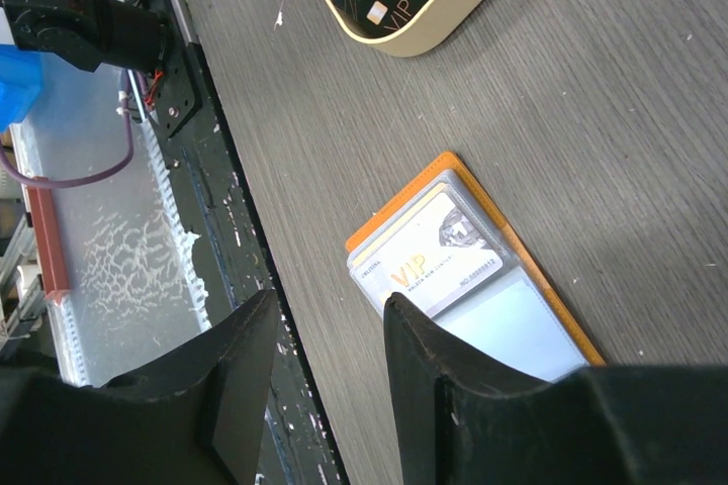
How much does the wrist need to advance for the fingertips to be even with the beige tray seen at (432,32)? No need to be exact. Spell it out.
seven inches
am i left of the pale credit card seen at (432,262)
True or false?
true
What is the depth value of the pale credit card seen at (432,262)? No need to be exact. Spell it out.
ten inches
